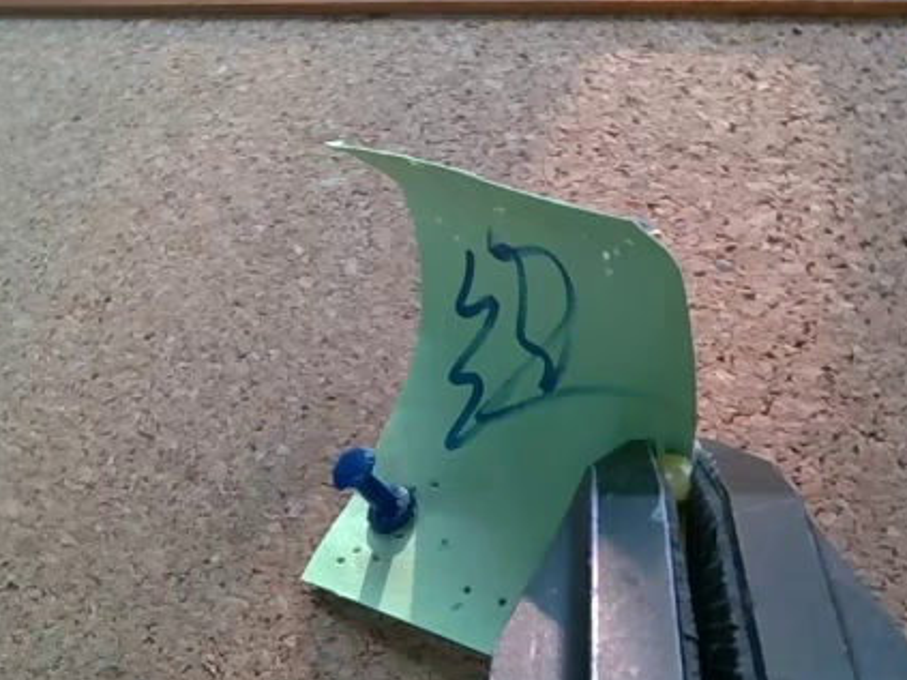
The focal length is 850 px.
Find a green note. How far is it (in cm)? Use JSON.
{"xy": [515, 410], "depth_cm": 11.4}
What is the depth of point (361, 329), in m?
0.14
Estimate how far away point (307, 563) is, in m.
0.12
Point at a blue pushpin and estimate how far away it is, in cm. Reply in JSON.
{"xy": [378, 492], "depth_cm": 11.7}
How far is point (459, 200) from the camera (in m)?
0.11
